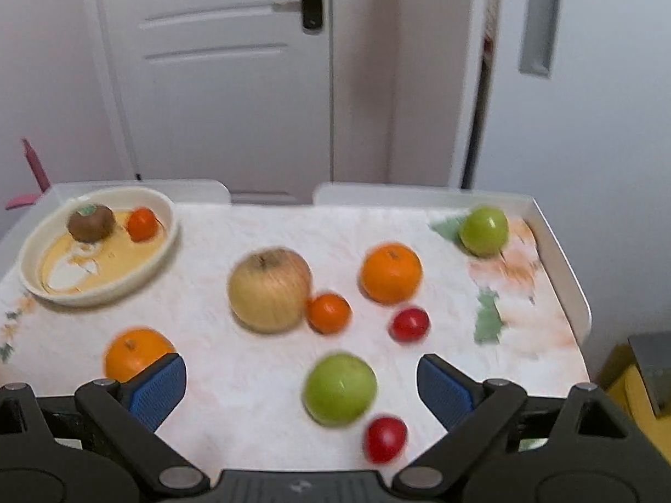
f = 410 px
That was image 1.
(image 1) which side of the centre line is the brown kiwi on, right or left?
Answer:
left
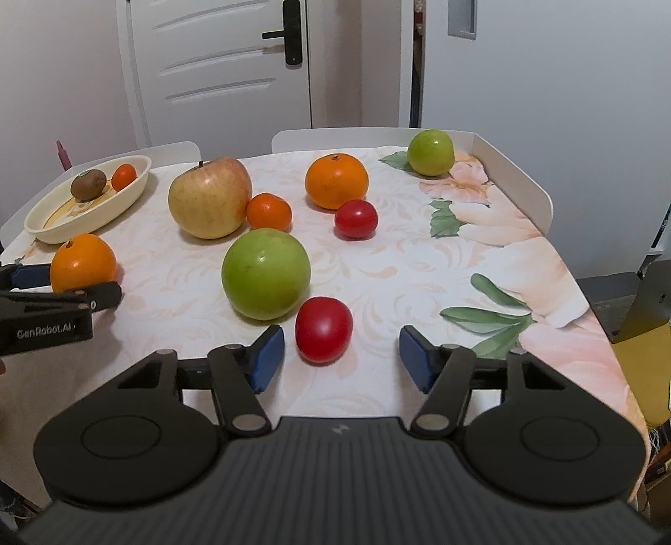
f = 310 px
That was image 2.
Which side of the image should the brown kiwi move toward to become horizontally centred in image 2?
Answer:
right
